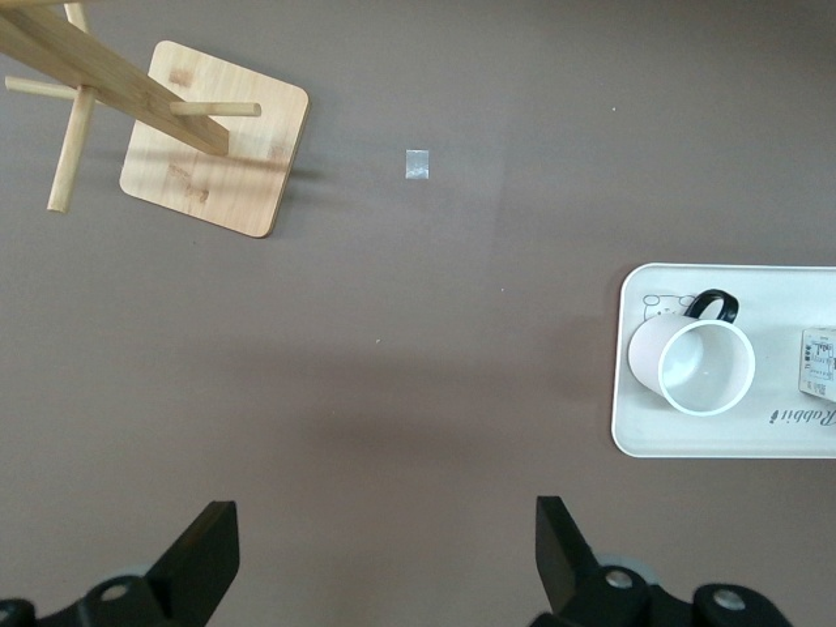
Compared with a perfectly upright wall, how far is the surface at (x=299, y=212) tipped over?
Approx. 90 degrees
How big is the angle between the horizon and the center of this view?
Approx. 84 degrees
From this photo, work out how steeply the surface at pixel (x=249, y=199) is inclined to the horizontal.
Approx. 1 degree
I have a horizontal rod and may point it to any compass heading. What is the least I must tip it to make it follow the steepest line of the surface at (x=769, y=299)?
Approx. 1 degree
